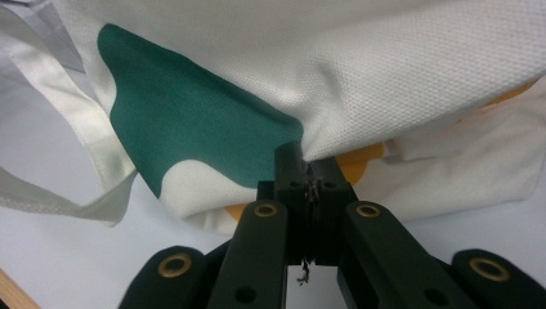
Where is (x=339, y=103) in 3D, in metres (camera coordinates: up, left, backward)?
(0.016, -0.022, -0.091)

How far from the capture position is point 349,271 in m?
0.07

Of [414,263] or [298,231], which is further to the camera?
[298,231]

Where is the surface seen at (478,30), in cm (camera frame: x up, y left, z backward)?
(3.3, -5.5, -7.4)

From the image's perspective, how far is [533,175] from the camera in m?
0.14

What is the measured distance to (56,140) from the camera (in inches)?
9.75

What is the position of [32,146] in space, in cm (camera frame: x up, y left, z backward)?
(0.7, 21.6, -25.1)

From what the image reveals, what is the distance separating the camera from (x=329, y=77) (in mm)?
92

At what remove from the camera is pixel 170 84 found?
0.432 feet

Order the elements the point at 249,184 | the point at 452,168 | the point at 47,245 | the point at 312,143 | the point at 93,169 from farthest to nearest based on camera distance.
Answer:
1. the point at 93,169
2. the point at 47,245
3. the point at 452,168
4. the point at 249,184
5. the point at 312,143

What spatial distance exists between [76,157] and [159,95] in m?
0.14

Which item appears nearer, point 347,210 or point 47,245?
point 347,210

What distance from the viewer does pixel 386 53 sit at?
83 mm

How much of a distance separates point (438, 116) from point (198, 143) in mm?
102

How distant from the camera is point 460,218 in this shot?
0.486ft

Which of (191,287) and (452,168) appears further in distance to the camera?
(452,168)

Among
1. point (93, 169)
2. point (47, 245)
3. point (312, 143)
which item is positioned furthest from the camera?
point (93, 169)

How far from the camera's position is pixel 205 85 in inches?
5.36

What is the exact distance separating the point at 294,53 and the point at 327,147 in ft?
0.12

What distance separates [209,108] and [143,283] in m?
0.10

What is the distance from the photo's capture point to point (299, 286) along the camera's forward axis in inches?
5.72

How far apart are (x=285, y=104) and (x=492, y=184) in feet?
0.41

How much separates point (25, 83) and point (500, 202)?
1.486 feet
